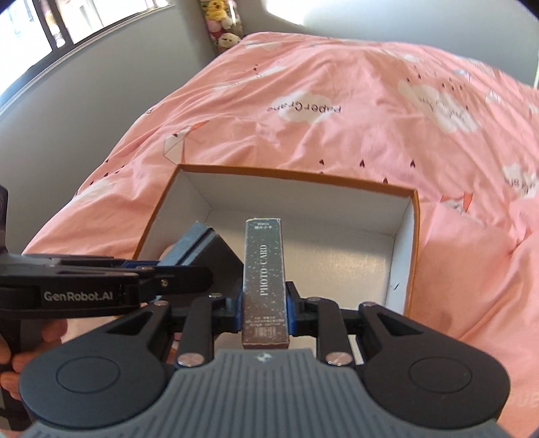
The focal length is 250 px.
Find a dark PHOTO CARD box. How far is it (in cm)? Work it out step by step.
Pixel: (264, 279)
Edges: (243, 283), (285, 283)
Apparent span = 285 - 243 = 42 px
Physical span ≈ 2.0 cm
Distance from the camera = focal length × physical span / apparent span = 250 × 2.0 / 42 = 11.9 cm
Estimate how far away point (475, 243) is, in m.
0.23
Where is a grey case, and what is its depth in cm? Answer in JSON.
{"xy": [209, 249], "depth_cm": 18.2}
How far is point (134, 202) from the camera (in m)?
0.37
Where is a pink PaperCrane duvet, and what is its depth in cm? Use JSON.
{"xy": [337, 111], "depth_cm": 49.6}
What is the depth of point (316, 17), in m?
1.35
